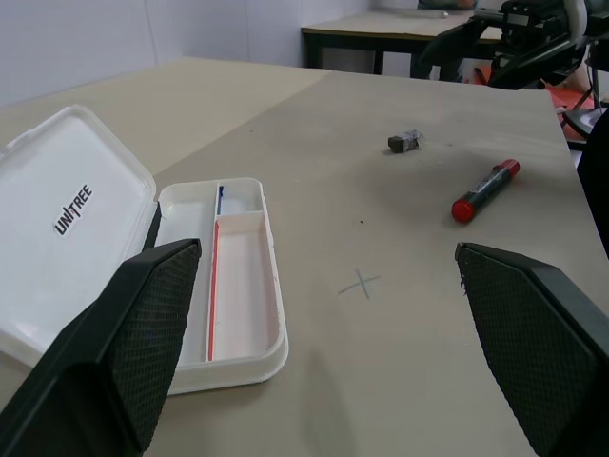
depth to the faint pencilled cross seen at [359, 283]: 239 mm
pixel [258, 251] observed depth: 268 mm
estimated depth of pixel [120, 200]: 261 mm
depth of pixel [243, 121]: 535 mm
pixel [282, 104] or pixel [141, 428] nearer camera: pixel [141, 428]
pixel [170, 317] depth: 80 mm
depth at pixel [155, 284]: 73 mm
